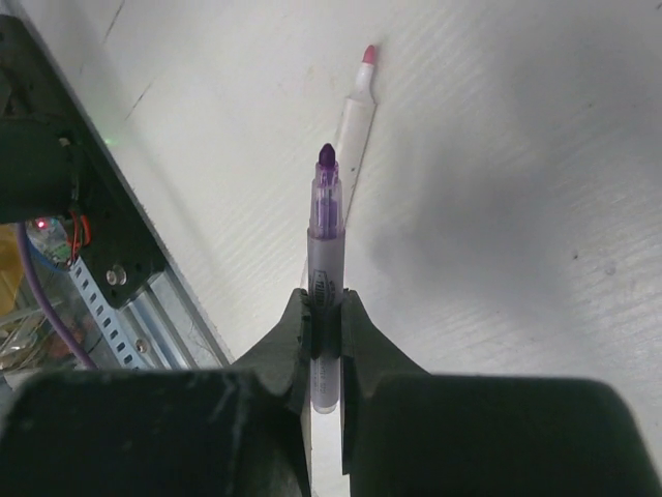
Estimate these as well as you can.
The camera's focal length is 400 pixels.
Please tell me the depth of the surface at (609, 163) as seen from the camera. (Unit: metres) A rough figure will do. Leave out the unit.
0.13
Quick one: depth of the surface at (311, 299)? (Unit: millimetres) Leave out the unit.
128
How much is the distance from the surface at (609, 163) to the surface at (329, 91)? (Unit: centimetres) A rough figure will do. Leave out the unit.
11
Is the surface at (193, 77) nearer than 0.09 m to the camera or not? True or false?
False
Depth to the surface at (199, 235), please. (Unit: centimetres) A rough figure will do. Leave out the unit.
23
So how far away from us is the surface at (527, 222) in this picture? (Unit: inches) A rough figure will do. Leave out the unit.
6
